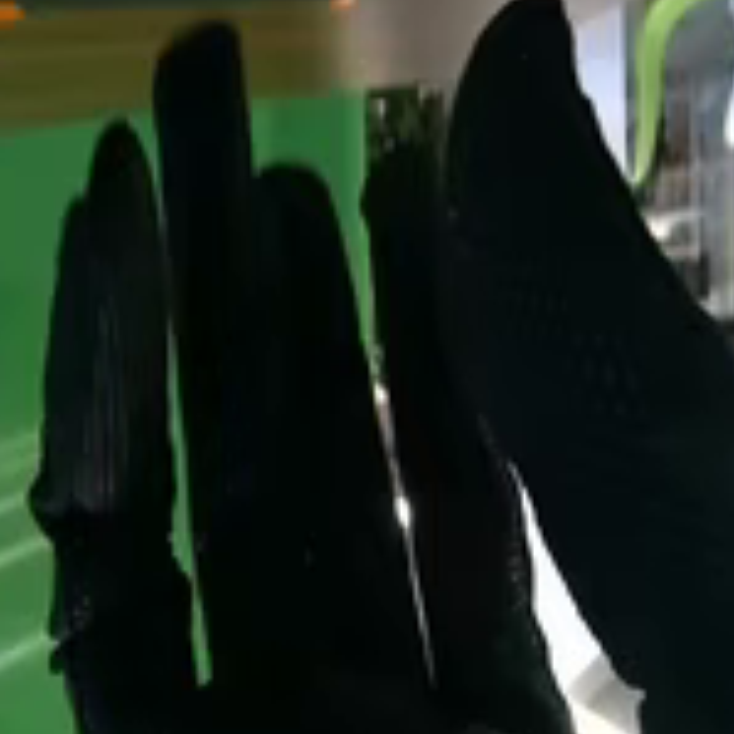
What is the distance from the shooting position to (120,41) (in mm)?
246

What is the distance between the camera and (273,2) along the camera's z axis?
0.828 feet

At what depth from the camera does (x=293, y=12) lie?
0.268 metres

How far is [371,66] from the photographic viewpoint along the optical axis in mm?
375
